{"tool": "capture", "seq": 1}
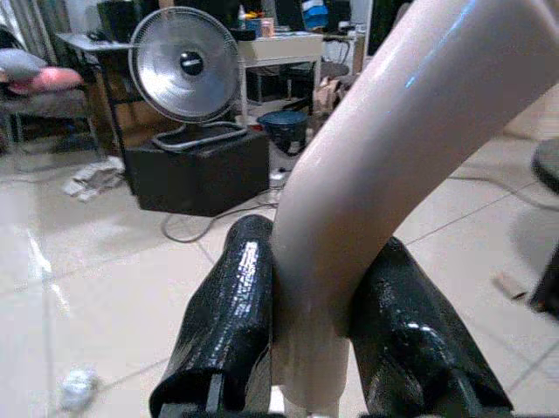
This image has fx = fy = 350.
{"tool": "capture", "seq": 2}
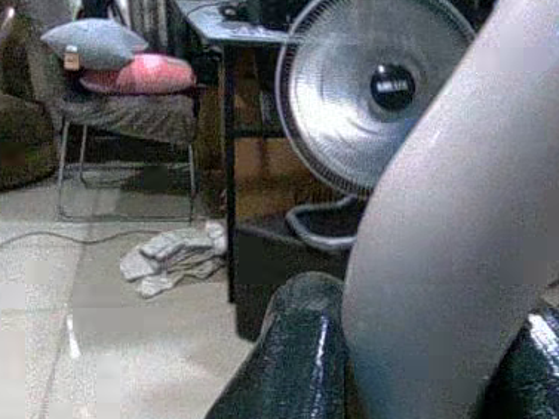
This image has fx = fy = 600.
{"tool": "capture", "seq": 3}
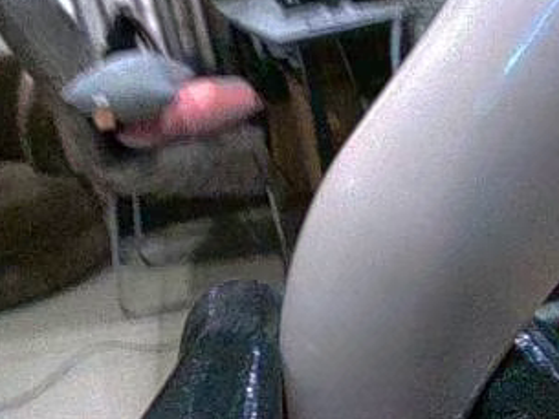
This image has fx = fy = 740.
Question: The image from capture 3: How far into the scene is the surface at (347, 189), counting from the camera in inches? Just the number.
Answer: 3

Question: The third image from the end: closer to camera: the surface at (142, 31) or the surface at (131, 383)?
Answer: surface at (131, 383)

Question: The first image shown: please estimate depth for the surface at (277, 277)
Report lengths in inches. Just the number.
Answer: 3

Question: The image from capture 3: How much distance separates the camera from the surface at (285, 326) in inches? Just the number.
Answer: 3

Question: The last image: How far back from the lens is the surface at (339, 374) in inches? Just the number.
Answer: 3

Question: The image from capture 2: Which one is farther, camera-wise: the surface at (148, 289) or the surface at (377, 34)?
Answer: surface at (148, 289)

